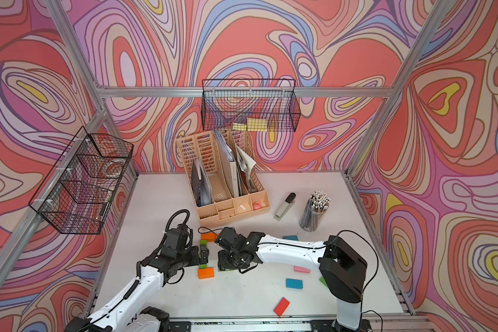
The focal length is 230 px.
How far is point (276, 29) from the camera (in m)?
0.781
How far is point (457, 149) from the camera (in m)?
0.667
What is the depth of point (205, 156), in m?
1.088
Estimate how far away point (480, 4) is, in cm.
61.2
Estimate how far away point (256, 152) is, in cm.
118.1
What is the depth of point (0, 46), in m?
0.544
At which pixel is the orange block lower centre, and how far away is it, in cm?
(207, 273), 87.8 cm
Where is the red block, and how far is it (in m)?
(282, 305), 0.808 m
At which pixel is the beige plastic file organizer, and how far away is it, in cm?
(226, 182), 105.8 cm
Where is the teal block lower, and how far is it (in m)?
(297, 284), 0.851 m
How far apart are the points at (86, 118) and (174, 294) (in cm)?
75.2
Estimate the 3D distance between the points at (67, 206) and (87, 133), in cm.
28.2
